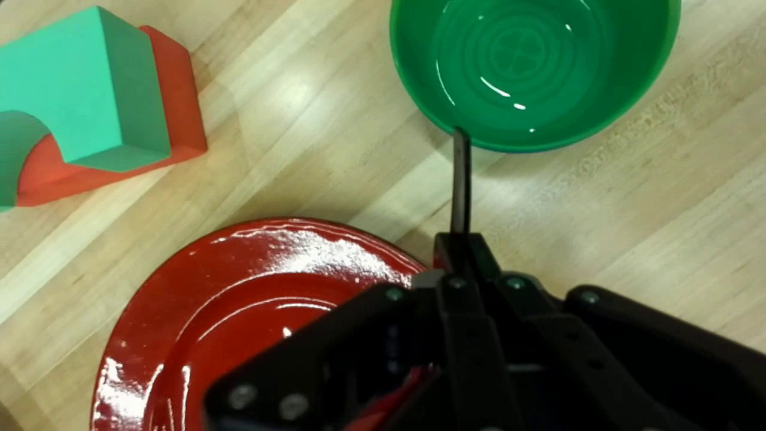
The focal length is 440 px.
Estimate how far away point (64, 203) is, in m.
0.309
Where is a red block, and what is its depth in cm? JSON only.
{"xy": [51, 180], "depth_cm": 26.2}
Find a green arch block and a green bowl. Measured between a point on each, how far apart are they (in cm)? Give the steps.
Green arch block: pixel (78, 70), depth ≈ 22.1 cm
Green bowl: pixel (525, 70), depth ≈ 23.8 cm
Difference across the image ≈ 23.0 cm
Depth difference = 23.8 - 22.1 = 1.7 cm
Total distance = sqrt(difference across the image^2 + depth difference^2) = sqrt(23.0^2 + 1.7^2) = 23.1 cm
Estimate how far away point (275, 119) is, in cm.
27.9
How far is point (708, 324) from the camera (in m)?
0.221
